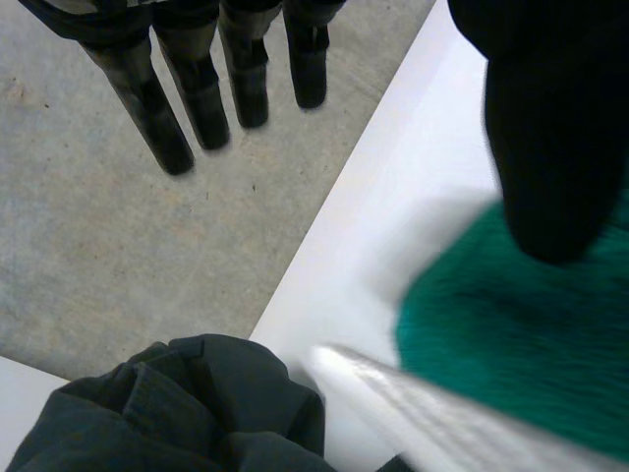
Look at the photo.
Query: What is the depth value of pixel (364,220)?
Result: 0.404m
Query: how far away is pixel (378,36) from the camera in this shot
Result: 0.553m
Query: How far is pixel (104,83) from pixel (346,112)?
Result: 0.324m
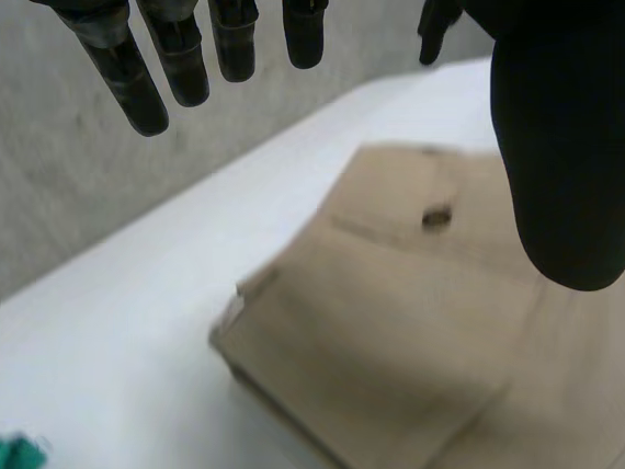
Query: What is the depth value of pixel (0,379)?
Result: 0.370m
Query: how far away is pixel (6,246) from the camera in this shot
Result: 0.524m
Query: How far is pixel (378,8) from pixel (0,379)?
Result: 0.903m
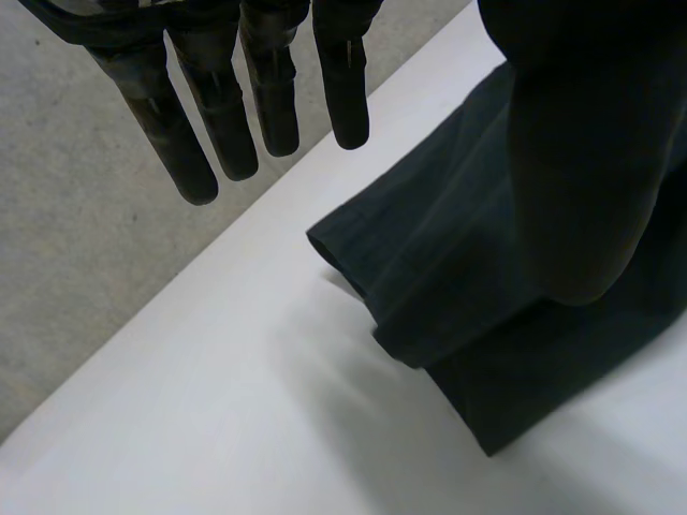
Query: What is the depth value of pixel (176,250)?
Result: 0.625m
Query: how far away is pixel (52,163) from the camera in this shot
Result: 0.528m
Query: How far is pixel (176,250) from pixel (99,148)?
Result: 0.169m
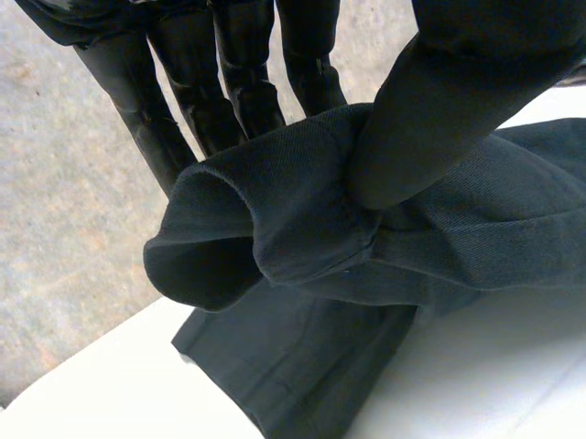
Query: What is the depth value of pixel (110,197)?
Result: 0.590m
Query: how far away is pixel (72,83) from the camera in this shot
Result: 0.546m
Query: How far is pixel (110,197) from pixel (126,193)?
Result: 0.026m
